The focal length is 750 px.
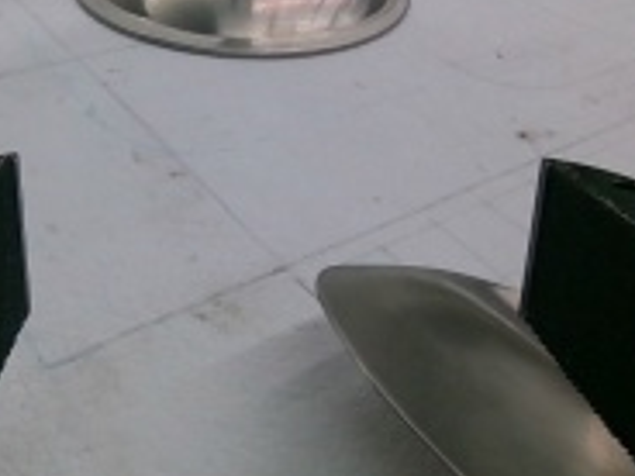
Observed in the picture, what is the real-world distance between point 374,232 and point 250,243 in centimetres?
3.4

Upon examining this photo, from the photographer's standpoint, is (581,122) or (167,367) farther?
(581,122)

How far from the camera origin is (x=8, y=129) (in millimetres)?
220

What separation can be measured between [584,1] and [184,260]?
255 mm

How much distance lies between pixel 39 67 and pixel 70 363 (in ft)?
0.44

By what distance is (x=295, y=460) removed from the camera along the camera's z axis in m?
0.15

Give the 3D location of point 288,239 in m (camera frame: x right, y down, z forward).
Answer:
(-0.008, 0.000, 0.199)

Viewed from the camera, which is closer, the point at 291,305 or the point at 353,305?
the point at 353,305

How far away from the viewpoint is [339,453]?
153mm

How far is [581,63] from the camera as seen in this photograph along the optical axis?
0.30 meters

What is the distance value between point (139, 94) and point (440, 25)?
136 millimetres

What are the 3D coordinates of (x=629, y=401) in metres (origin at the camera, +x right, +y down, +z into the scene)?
(0.032, 0.017, 0.087)

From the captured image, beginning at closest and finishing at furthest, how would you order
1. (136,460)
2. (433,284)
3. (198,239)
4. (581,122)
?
(136,460), (433,284), (198,239), (581,122)

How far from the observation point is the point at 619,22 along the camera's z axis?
1.112 ft

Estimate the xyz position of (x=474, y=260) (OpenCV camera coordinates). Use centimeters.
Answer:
(3.9, 0.5, 20.3)

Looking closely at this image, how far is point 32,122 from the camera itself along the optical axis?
0.22m

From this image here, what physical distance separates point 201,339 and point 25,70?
137 mm

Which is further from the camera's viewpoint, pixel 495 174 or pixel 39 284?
pixel 495 174

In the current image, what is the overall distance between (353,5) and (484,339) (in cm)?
20.2

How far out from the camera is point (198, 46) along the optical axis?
0.27 metres

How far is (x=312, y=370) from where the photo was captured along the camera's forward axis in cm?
16.7

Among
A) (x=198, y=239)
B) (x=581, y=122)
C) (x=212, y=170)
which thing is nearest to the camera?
(x=198, y=239)

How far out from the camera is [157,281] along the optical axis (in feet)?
0.59
